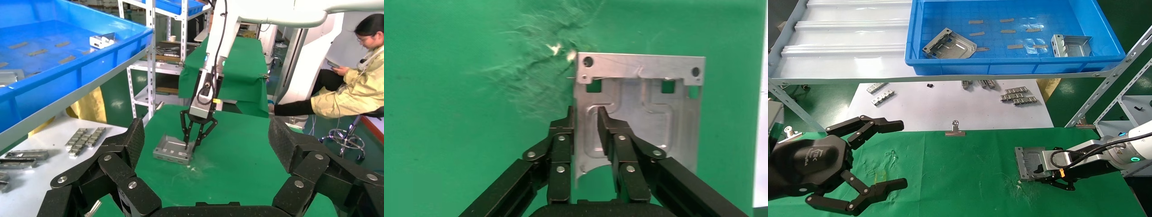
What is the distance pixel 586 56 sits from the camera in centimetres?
14.6

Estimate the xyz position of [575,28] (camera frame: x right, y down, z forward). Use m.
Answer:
(-0.002, -0.069, 0.164)

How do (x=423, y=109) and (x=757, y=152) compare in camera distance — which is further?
(x=757, y=152)

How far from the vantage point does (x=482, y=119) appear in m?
0.16

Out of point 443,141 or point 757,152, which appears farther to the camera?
point 757,152

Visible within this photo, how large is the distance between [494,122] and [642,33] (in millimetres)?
148

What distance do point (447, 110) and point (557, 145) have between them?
10.9cm

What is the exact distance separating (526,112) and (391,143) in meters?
0.11

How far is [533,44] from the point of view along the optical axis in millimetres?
161

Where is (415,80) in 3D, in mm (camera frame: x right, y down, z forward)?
(-125, -23, 151)

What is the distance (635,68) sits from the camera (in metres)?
0.15

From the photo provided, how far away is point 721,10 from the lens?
0.18 meters

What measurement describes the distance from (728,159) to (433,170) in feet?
0.90

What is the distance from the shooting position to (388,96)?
149 millimetres

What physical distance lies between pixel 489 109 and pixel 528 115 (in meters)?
0.03

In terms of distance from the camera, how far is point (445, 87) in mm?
154

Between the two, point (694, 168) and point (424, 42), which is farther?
point (694, 168)

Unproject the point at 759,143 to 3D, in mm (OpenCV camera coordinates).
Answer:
(191, 35, 205)

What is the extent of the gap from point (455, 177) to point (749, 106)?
0.28m

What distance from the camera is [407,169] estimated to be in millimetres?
157

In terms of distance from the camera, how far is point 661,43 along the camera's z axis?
0.581ft
